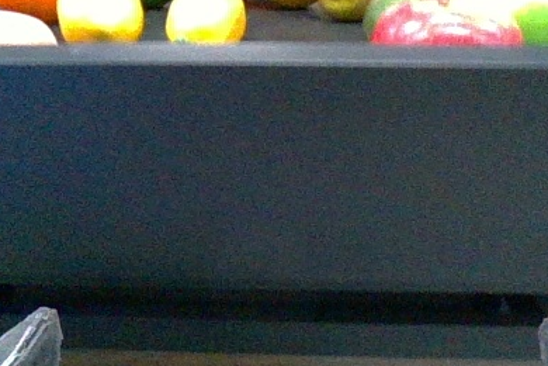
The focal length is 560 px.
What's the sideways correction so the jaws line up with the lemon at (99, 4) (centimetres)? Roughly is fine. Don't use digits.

left thirteen centimetres

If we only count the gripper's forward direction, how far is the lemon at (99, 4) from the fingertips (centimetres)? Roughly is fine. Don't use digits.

forty-one centimetres

